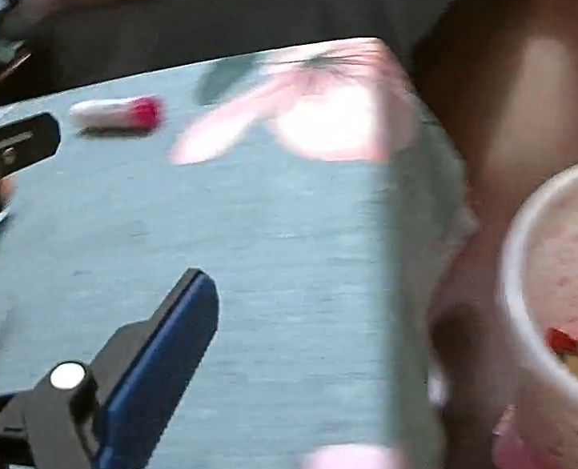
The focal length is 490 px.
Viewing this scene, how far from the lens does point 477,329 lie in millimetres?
718

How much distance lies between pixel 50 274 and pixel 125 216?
0.061 meters

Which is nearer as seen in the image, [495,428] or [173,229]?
[173,229]

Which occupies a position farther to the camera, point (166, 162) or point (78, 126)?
point (78, 126)

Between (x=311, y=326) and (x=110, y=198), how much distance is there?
174mm

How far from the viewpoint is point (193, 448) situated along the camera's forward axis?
182mm

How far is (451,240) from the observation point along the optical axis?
439 mm

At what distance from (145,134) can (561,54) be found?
4.044 feet

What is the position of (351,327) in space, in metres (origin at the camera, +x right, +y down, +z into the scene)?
(0.024, 0.039, 0.200)

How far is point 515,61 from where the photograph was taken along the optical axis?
1175 millimetres

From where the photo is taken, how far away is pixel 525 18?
4.297 ft

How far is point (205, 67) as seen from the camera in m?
0.402

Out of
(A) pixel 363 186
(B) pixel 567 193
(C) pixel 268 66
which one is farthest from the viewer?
(C) pixel 268 66

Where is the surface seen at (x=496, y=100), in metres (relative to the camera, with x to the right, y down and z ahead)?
(0.501, -0.320, 1.085)

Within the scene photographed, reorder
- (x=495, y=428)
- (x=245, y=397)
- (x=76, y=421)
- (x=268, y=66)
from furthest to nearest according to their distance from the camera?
(x=495, y=428) → (x=268, y=66) → (x=245, y=397) → (x=76, y=421)

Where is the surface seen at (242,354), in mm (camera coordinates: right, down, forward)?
(-21, 51, 206)

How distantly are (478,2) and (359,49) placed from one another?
138.3 centimetres

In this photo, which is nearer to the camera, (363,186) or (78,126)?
(363,186)

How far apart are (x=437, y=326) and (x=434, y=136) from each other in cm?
42.8

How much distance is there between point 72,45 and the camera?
0.796 meters

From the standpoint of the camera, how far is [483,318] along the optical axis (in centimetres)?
72.7

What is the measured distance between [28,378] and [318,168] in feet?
0.659

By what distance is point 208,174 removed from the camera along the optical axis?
29.8 centimetres
